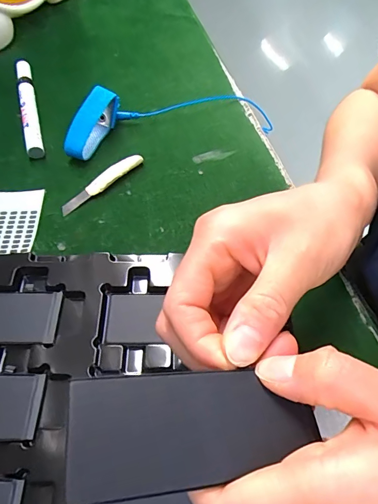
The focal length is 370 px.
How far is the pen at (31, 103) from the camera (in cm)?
37.7
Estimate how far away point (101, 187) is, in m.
0.324
